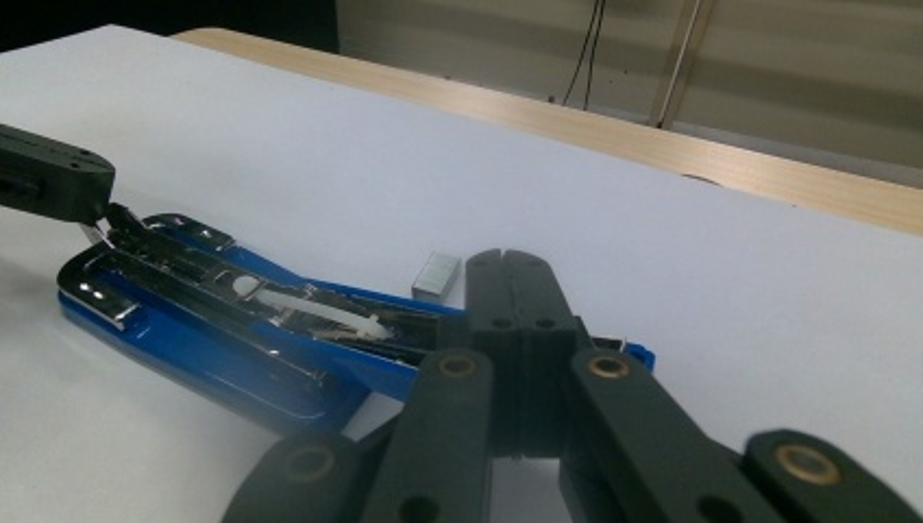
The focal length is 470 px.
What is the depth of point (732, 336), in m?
0.182
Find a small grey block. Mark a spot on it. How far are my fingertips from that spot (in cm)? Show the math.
Where the fingertips would meet: pixel (498, 288), depth ≈ 11.2 cm
Small grey block: pixel (436, 277), depth ≈ 19.3 cm
Forward = object depth - fingertip depth = 19.3 - 11.2 = 8.1 cm
Right of the fingertips ≈ -1.9 cm
Down from the fingertips ≈ 0.0 cm
Total distance = sqrt(forward^2 + right^2 + down^2) = sqrt(8.1^2 + (-1.9)^2 + 0.0^2) = 8.3 cm
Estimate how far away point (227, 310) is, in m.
0.154
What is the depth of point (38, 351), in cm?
17.0
